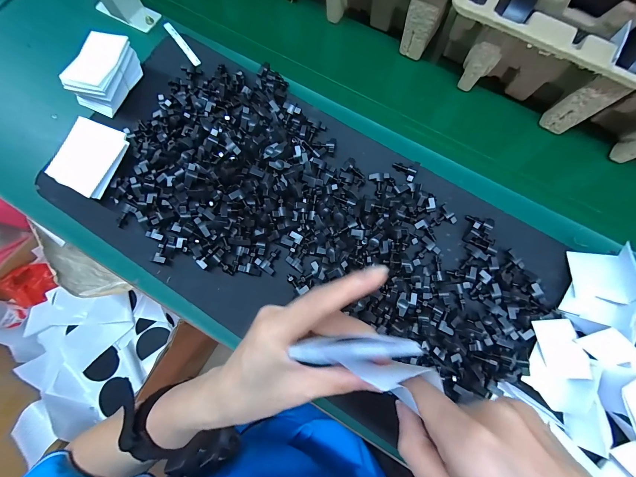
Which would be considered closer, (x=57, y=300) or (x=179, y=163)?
(x=179, y=163)

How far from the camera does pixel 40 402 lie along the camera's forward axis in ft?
2.078

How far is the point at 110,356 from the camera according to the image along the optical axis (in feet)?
2.396

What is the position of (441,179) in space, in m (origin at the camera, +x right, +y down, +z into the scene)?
(0.159, -0.076, 0.361)

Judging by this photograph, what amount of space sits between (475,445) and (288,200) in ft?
0.902

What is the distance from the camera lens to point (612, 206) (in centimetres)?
40.9

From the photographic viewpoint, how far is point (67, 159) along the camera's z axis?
35.5cm

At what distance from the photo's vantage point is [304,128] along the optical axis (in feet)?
1.214

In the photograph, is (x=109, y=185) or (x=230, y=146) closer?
(x=230, y=146)

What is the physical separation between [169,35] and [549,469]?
0.591 metres

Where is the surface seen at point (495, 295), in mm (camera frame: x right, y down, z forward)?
(203, 65, 319)

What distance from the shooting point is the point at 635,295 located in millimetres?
291

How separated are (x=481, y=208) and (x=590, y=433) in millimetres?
253

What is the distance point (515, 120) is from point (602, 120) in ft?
0.325

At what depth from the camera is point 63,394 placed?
664mm

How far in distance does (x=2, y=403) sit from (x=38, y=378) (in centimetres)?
45.1

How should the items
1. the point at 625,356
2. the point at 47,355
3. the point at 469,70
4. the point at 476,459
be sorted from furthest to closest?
the point at 47,355, the point at 469,70, the point at 625,356, the point at 476,459

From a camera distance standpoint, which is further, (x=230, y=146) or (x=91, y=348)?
(x=91, y=348)

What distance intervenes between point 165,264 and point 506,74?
527 mm

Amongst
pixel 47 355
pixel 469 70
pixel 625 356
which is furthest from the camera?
pixel 47 355

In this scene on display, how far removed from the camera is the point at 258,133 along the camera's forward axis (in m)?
0.332

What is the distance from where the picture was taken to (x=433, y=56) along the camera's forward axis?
0.425 meters

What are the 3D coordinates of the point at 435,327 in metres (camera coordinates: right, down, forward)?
(0.133, 0.101, 0.315)
